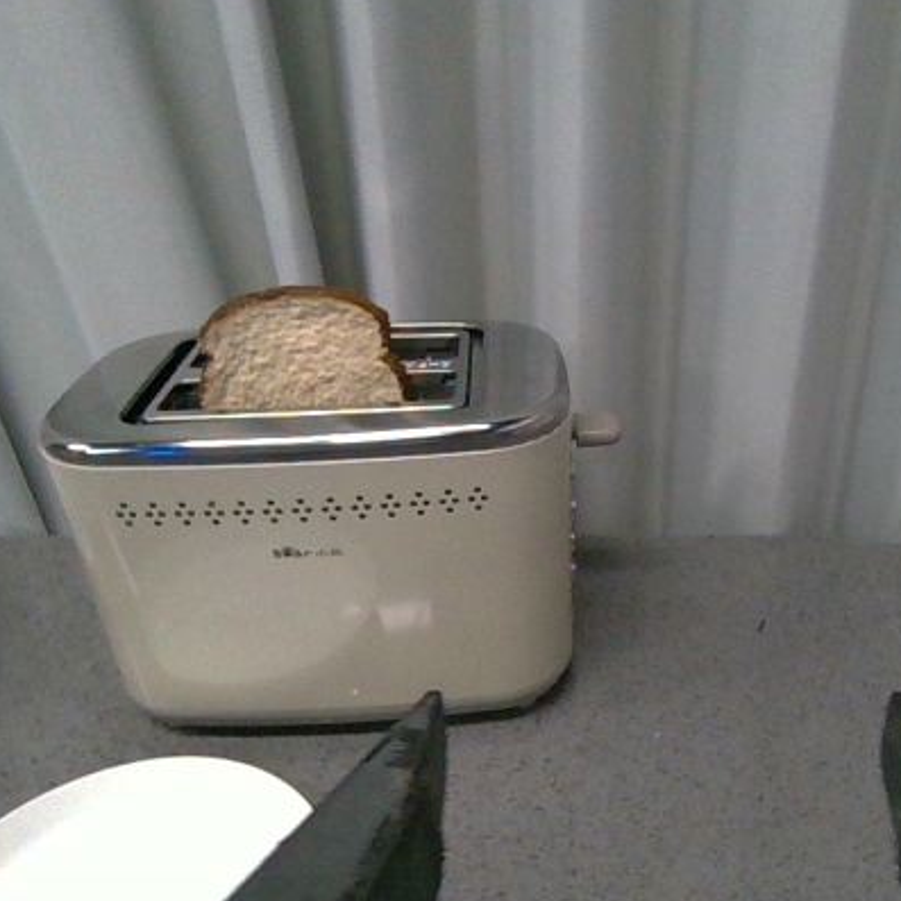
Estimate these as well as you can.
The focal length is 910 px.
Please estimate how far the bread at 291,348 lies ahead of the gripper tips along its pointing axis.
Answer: about 0.340 m
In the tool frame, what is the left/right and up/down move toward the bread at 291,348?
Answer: left: 0.145 m and down: 0.080 m
